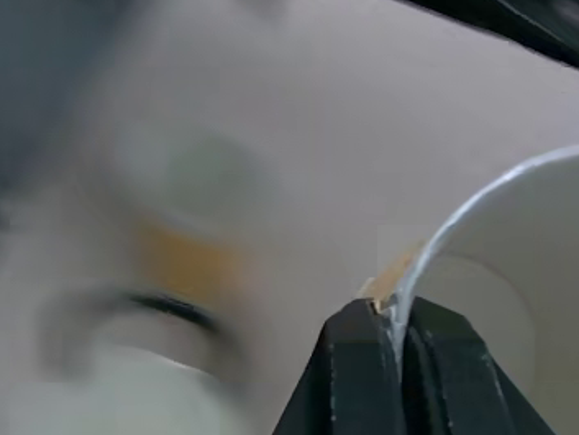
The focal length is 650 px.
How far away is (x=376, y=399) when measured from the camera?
66 mm

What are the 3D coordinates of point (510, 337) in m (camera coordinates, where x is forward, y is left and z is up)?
(0.141, -0.049, -0.027)

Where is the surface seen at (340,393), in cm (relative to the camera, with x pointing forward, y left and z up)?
(6.7, -0.5, -1.9)

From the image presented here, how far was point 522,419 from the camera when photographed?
0.214 ft

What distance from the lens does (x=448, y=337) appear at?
0.075 m

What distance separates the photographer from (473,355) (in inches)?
2.82

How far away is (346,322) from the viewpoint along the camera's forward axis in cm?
8.0

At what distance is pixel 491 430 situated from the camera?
2.49 inches

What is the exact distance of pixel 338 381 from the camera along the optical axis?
0.225 feet

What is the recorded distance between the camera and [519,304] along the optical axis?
0.140 meters

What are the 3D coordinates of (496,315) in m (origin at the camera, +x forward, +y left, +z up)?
(0.139, -0.045, -0.022)

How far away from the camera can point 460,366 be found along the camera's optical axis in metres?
0.070
